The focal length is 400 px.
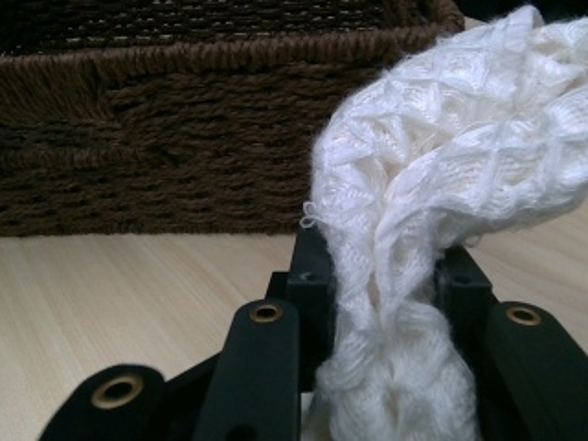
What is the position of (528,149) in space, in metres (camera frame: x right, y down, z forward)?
(0.046, -0.014, 0.074)

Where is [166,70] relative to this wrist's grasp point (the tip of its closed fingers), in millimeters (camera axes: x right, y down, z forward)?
(-71, -68, 58)

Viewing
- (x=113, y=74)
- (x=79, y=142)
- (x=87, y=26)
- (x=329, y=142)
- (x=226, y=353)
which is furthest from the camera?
(x=87, y=26)

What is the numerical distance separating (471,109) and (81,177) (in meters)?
0.217

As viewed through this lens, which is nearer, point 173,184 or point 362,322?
point 362,322

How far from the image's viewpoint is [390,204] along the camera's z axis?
0.273 ft

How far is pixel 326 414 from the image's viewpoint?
73 mm

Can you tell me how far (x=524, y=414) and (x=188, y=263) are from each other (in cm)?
22.0

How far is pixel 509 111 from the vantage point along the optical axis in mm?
81

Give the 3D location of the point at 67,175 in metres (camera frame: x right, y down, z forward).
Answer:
(-0.125, -0.025, 0.233)

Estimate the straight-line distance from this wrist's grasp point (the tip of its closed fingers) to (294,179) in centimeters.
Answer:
11.0

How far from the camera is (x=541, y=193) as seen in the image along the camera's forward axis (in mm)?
72

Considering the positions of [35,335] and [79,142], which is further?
[35,335]

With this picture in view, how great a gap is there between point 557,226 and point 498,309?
201 mm

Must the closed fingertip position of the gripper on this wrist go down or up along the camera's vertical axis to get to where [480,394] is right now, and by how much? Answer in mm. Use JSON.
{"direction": "down", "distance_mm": 24}

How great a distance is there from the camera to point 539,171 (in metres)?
0.072

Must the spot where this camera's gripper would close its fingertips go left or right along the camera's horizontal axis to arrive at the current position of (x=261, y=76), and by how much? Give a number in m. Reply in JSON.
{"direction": "left", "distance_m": 0.033}

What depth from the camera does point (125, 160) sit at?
0.216 meters

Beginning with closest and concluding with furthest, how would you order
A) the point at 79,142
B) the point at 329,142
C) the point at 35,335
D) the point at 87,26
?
1. the point at 329,142
2. the point at 79,142
3. the point at 35,335
4. the point at 87,26

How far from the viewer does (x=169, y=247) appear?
0.259 m

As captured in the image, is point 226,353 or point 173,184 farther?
point 173,184

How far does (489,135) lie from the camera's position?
0.077 m

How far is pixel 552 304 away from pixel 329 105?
0.504 ft

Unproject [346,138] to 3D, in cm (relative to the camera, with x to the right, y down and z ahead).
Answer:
(1.2, -1.9, 9.2)

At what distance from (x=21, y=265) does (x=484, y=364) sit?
0.285 meters

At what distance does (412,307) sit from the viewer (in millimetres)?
75

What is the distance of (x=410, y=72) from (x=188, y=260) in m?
0.191
